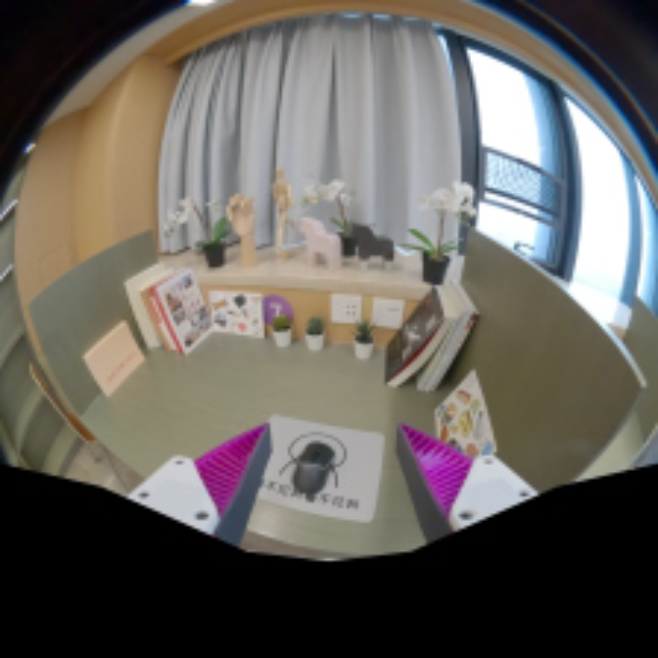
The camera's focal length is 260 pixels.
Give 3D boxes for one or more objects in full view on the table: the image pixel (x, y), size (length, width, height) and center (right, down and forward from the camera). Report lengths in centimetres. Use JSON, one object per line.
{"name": "white mouse pad", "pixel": [324, 471], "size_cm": [24.3, 19.4, 4.5], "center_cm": [-2.3, 24.5, 42.8]}

